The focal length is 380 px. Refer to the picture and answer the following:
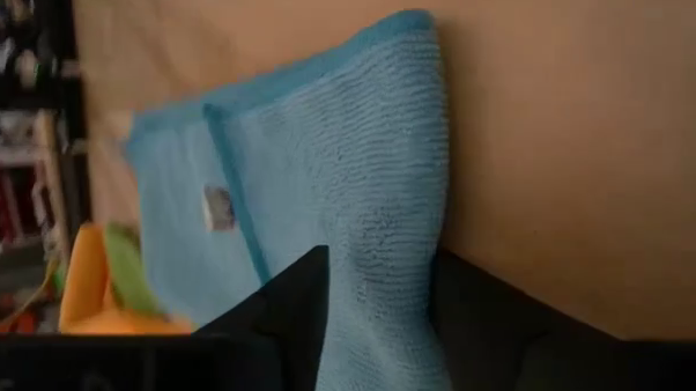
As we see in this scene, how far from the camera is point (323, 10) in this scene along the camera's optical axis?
11.1cm

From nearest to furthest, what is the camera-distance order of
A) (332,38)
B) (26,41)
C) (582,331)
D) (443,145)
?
(582,331) → (443,145) → (332,38) → (26,41)

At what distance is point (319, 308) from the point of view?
0.283 feet

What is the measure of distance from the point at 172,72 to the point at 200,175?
62mm

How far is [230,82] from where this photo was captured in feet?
0.53

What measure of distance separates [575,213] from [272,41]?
11.1cm

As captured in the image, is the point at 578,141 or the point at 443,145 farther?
the point at 443,145

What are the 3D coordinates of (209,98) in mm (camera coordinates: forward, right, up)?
(176, -65, 45)

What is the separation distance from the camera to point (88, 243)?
17.15 inches

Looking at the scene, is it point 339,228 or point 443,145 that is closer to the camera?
point 443,145

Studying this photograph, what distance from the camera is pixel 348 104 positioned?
0.360ft

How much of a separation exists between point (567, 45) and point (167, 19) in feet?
0.69

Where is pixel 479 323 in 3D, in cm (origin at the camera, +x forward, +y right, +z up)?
(7.4, 2.6, -2.5)

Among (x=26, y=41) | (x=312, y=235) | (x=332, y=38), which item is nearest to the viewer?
(x=332, y=38)

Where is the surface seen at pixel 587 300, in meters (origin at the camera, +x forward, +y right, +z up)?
(0.074, 0.048, -0.021)

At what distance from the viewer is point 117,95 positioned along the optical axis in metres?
0.32

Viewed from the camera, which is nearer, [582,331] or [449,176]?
[582,331]

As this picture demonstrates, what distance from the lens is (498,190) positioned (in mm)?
81

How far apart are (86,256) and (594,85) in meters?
0.50

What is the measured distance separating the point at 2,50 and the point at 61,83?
0.06 metres

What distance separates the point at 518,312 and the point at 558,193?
2.5cm

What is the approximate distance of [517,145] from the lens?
3.01 inches

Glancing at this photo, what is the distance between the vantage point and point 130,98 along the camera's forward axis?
288mm
